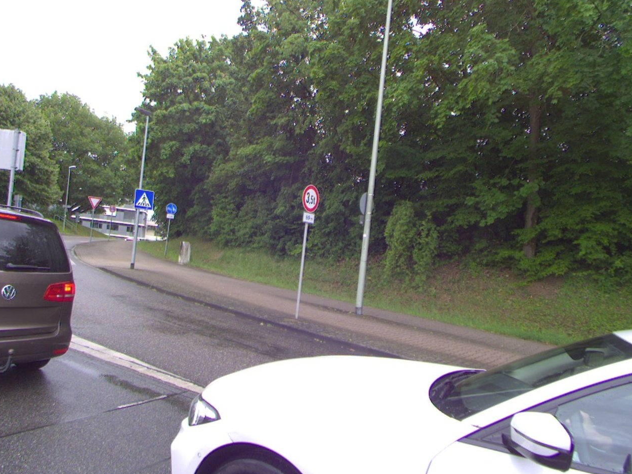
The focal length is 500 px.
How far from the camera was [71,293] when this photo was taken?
4.68 meters

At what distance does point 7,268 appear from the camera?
15.8 ft

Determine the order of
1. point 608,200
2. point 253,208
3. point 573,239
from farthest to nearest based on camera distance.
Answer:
point 253,208
point 573,239
point 608,200

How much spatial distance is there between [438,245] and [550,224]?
377cm

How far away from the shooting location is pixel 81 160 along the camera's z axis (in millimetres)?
69141

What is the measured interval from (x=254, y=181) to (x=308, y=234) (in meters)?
5.98

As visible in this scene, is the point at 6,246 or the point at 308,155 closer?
the point at 6,246

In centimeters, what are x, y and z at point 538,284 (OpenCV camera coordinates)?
(694, 146, 1608)

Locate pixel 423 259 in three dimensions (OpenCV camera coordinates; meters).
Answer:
(3.98, 0.81, 18.82)

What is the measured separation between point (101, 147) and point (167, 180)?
46029mm

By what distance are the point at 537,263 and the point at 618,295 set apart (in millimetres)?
2270

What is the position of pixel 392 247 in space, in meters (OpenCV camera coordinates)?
(2.75, 0.40, 18.41)

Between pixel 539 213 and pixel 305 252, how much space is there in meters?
9.63

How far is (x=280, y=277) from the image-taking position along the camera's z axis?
21.6 metres

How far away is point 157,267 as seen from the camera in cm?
2143

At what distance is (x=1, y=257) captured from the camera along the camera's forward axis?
4.77 meters

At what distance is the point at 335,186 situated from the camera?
23.8 meters

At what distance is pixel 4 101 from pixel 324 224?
4641 centimetres

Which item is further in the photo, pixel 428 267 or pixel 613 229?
pixel 428 267

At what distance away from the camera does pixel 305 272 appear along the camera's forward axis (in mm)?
20808

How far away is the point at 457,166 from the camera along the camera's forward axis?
630 inches

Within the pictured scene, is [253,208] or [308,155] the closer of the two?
[308,155]

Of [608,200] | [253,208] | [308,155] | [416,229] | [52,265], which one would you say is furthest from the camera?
[253,208]
